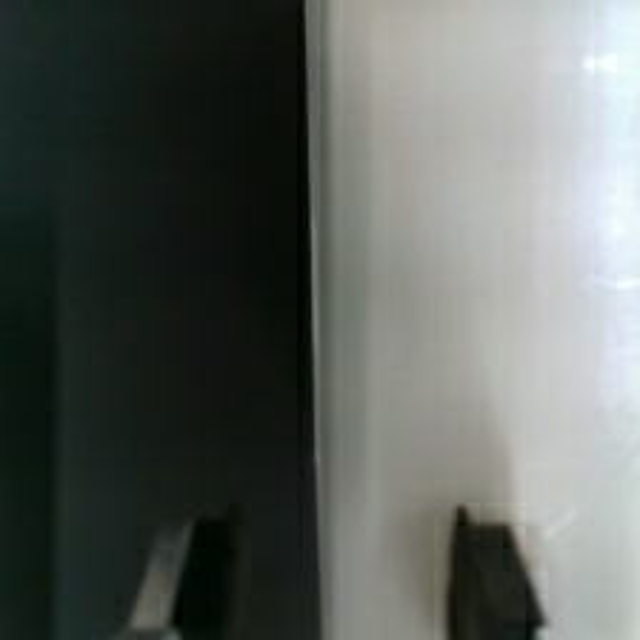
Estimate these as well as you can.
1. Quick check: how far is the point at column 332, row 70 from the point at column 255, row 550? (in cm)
11.1cm
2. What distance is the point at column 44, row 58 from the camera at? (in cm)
15.9cm
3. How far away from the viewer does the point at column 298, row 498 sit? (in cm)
17.8cm
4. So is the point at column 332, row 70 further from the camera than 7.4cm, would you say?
yes
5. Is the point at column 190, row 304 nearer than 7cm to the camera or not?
no
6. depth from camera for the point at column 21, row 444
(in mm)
178mm
